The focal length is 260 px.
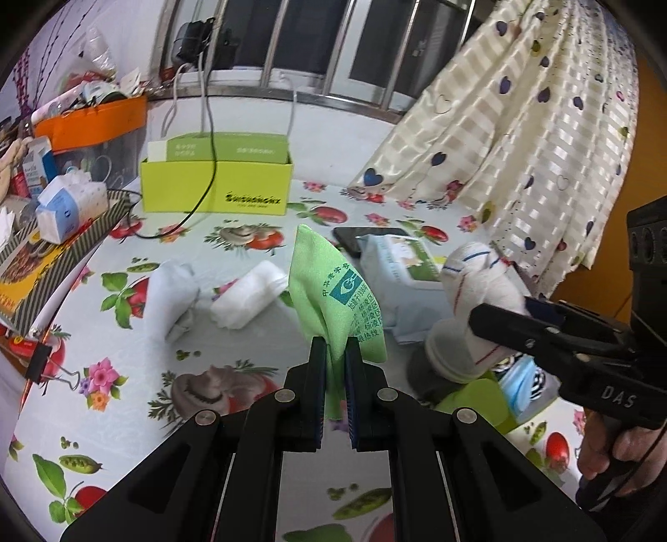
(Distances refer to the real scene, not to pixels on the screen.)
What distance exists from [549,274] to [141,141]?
1.298 meters

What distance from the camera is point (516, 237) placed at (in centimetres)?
67.9

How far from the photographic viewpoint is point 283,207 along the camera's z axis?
0.403 meters

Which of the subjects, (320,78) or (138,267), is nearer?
(138,267)

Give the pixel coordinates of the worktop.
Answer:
(125, 409)

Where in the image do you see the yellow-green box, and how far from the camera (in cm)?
(217, 190), 35.2 cm

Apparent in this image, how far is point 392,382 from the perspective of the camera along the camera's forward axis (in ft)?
0.729

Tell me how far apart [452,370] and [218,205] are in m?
0.385

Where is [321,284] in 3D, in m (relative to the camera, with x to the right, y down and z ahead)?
(-0.004, 0.002, 0.114)

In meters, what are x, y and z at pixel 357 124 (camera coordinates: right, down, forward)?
(0.055, -0.330, 0.471)

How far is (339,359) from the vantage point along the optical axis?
10.4 centimetres

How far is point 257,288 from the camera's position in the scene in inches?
9.78

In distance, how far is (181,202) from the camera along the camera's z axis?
0.347m

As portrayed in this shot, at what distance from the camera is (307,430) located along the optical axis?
63 millimetres

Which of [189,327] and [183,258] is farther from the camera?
[183,258]

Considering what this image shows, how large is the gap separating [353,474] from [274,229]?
32.8 cm

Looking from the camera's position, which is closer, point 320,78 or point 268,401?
point 268,401

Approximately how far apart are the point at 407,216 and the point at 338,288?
48.5cm

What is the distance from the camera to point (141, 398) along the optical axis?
149 mm
